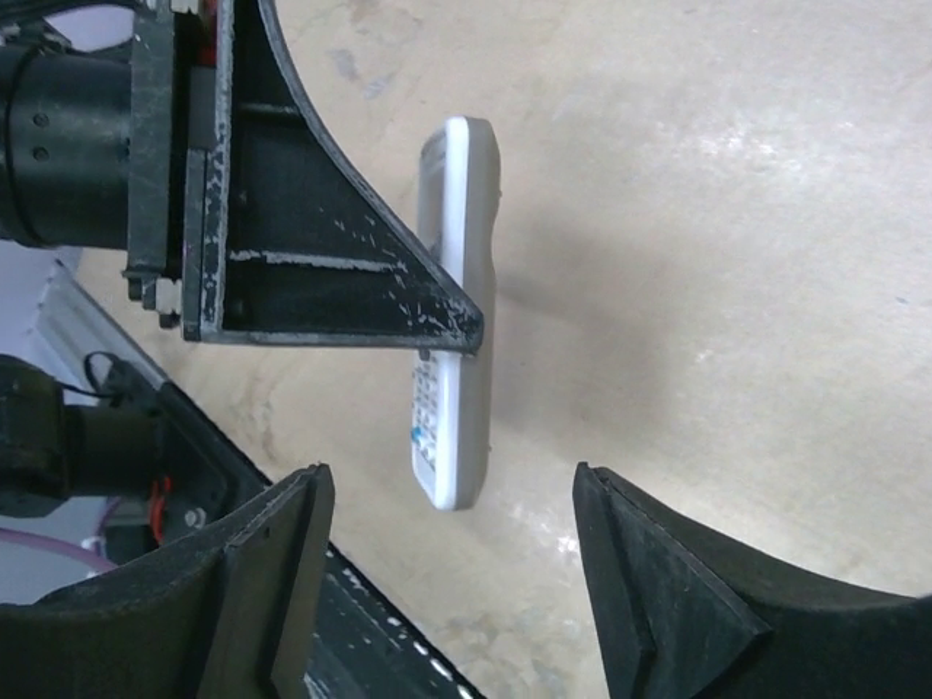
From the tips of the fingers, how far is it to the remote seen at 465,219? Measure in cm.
8.7 cm
